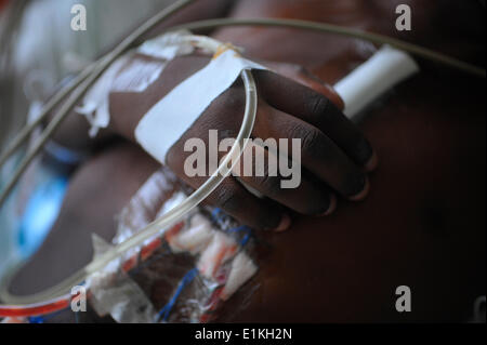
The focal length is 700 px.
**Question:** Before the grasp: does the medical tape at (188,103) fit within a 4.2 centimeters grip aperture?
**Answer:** yes

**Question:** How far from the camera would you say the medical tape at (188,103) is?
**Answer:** 39.0 centimeters

